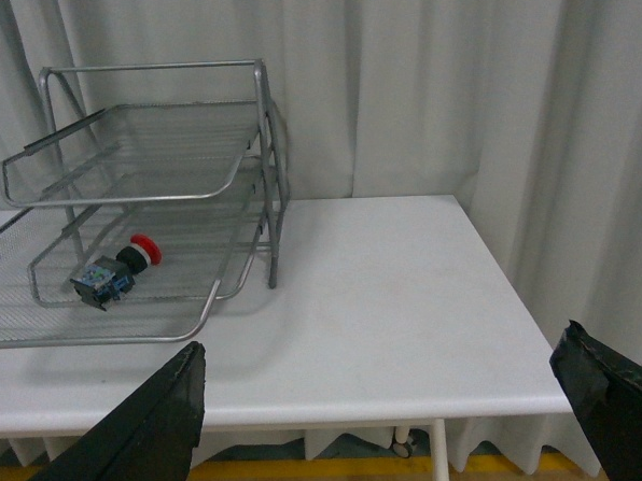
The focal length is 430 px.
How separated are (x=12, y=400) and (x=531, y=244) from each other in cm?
79.1

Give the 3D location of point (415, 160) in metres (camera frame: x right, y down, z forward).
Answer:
(0.168, -0.141, 0.762)

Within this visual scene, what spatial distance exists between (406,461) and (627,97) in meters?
0.944

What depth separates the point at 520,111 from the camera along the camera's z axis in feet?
2.137

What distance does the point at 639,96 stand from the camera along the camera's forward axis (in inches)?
23.15

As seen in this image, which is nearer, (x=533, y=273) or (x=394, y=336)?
(x=394, y=336)

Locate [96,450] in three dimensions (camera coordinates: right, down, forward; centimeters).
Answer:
(-3.6, 3.3, 6.7)

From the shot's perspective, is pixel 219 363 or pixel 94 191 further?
pixel 94 191

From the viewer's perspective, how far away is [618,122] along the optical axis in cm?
61.8

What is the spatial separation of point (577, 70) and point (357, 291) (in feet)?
1.575

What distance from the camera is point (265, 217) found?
2.047ft

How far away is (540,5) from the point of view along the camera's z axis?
586 millimetres

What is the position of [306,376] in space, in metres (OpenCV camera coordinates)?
(-0.015, 0.141, 0.442)

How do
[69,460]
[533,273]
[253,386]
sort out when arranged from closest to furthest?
1. [69,460]
2. [253,386]
3. [533,273]

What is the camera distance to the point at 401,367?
0.448 meters

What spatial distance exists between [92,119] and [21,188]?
0.215m

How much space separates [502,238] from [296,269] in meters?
0.382

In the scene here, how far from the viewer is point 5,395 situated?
43.3 cm

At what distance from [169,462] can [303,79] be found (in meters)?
0.663

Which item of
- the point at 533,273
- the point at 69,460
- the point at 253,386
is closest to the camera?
the point at 69,460

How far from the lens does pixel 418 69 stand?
67.0cm

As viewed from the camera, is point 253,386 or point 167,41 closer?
point 253,386

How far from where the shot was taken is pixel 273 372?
0.446m
